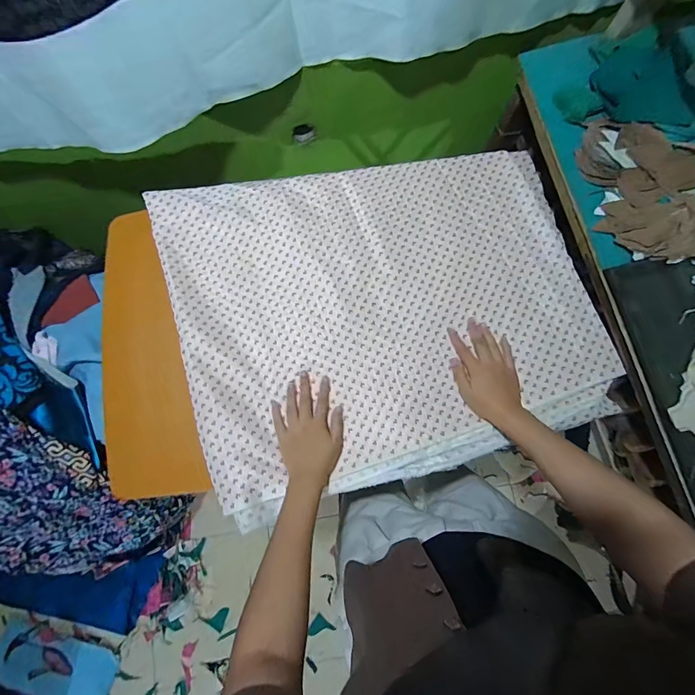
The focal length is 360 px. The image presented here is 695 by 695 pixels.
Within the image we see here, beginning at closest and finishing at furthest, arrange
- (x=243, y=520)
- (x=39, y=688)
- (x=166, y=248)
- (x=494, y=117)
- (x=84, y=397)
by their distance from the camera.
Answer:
1. (x=243, y=520)
2. (x=166, y=248)
3. (x=84, y=397)
4. (x=494, y=117)
5. (x=39, y=688)

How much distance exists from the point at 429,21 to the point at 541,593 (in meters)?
0.937

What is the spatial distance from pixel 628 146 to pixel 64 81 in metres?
1.013

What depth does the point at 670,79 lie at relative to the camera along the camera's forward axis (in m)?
0.681

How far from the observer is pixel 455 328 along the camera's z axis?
56.4 cm

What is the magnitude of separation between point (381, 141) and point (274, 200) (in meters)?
0.548

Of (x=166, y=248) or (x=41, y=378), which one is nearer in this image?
(x=166, y=248)

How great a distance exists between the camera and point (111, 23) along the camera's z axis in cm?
54.7

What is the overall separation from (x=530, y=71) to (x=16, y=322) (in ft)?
3.725

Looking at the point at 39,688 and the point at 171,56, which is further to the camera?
the point at 39,688

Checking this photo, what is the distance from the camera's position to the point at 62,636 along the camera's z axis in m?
1.131

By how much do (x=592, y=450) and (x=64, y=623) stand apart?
5.614 feet

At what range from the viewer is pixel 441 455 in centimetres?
52.9

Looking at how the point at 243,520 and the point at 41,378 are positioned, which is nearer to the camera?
the point at 243,520

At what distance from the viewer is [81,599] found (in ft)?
3.725

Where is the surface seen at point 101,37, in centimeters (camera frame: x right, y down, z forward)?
(-39.3, -49.6, 55.7)

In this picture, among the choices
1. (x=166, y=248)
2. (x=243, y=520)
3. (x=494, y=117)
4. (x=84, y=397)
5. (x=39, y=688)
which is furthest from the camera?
(x=39, y=688)

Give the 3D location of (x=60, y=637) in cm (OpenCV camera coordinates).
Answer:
(-86.6, 87.0, 113.3)

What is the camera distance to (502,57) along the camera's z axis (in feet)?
2.609

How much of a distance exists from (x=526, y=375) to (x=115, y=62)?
33.50 inches

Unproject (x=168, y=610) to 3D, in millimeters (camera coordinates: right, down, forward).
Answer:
(-541, 793, 1133)

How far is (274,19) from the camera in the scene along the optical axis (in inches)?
25.33

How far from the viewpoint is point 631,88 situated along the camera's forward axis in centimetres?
68.1
